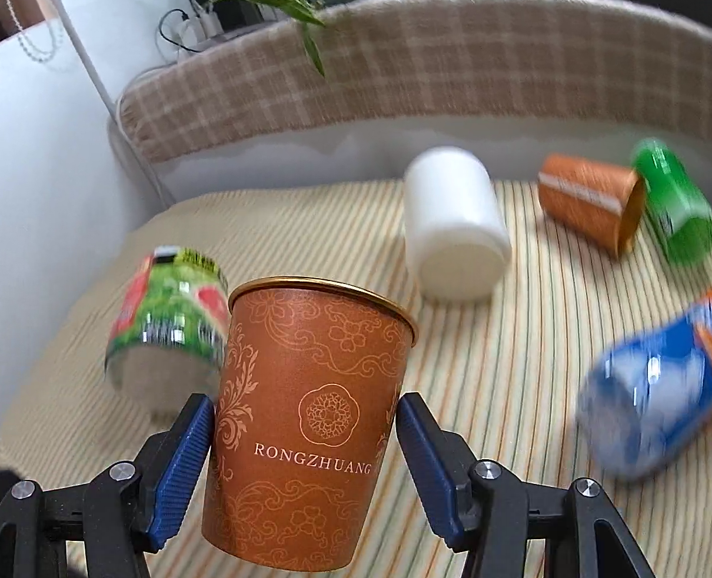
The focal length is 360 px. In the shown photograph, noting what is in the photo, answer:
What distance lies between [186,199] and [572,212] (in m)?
0.56

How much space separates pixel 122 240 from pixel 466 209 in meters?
0.53

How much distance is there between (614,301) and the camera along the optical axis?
0.22 metres

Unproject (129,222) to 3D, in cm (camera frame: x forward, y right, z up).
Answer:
(50.5, -36.8, 11.5)

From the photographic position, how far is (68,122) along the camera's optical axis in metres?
0.37

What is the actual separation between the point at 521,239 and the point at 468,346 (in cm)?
11.6

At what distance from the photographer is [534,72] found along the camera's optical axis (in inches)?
10.97

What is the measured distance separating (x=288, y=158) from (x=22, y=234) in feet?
1.27

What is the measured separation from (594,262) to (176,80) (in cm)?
51.2

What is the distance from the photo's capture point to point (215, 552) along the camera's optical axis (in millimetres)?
151

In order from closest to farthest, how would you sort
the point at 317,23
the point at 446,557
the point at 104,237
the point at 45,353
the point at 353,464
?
the point at 353,464, the point at 446,557, the point at 317,23, the point at 45,353, the point at 104,237

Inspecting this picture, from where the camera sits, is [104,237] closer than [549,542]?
No

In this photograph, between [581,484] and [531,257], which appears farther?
[531,257]

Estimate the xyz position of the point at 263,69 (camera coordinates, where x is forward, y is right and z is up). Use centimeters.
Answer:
(35.3, -9.7, 25.6)

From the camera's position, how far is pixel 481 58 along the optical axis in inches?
11.34

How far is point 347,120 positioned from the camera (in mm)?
386

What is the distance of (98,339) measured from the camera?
0.30 metres

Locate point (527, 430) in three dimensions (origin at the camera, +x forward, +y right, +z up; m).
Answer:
(0.173, 0.097, -0.076)

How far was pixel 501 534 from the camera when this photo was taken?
2.24 inches

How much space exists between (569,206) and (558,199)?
0.01m

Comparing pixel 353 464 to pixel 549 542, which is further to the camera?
pixel 353 464

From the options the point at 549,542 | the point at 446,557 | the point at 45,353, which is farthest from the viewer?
the point at 45,353

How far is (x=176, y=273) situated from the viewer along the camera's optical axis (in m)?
0.22
